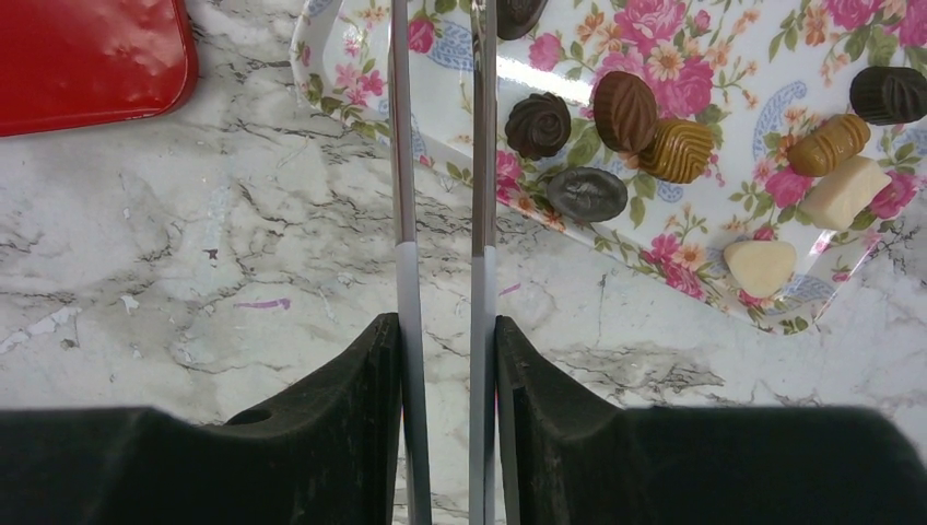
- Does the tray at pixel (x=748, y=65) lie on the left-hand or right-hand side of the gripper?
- right
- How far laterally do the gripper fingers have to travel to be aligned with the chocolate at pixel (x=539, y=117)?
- right by 0.036 m
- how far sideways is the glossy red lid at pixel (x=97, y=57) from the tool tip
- left by 0.138 m
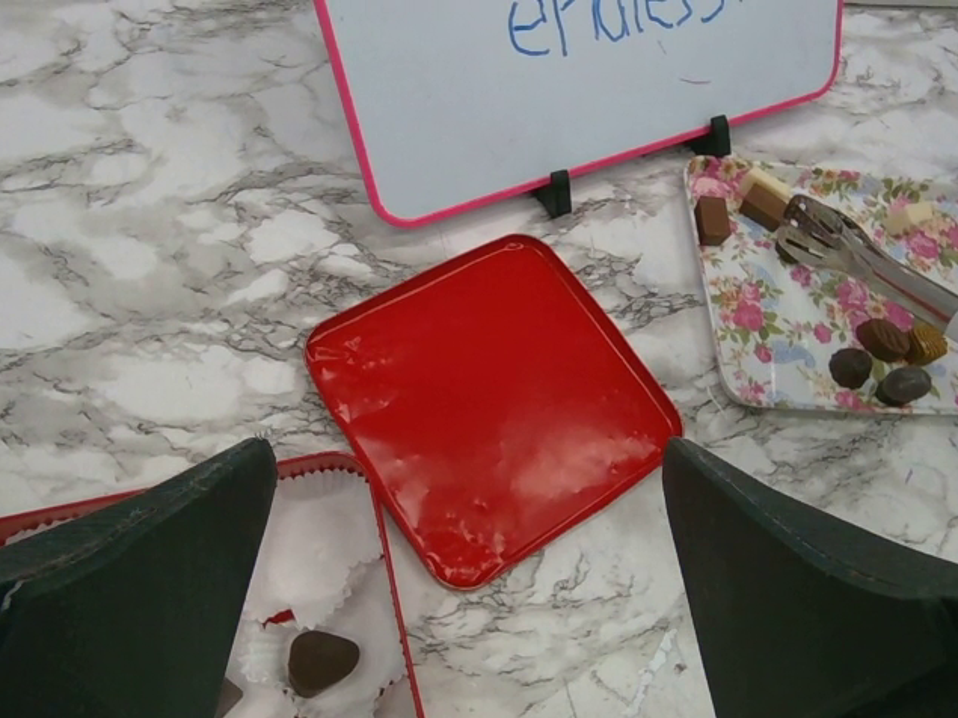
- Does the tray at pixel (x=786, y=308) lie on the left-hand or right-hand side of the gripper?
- right
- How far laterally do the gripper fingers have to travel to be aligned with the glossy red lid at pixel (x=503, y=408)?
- right by 0.012 m
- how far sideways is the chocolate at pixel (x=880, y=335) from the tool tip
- right by 0.283 m
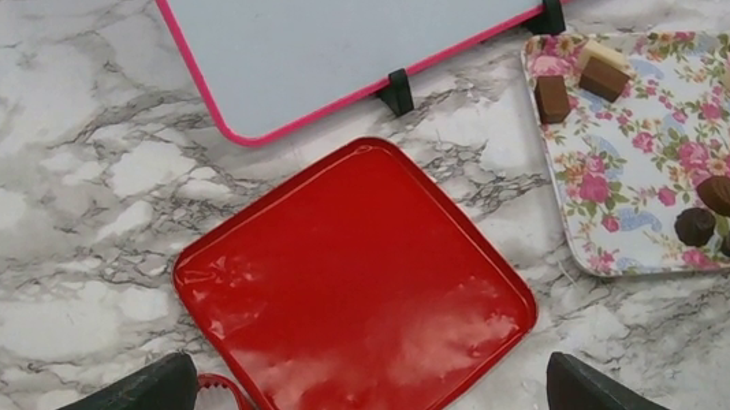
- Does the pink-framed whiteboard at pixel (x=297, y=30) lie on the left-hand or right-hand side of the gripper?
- left
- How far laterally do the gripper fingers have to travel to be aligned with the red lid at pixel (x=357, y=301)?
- left by 0.018 m
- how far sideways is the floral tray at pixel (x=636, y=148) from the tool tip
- right by 0.197 m
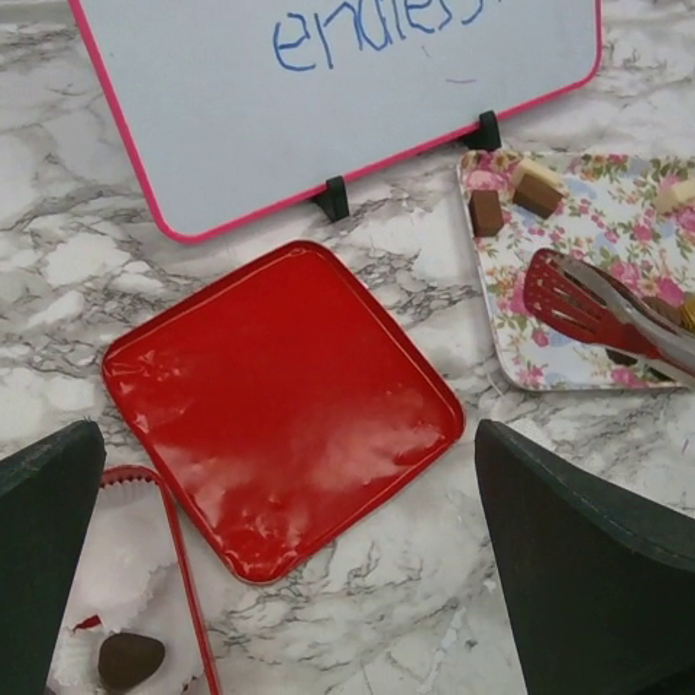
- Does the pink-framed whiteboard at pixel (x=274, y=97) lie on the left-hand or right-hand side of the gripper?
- left
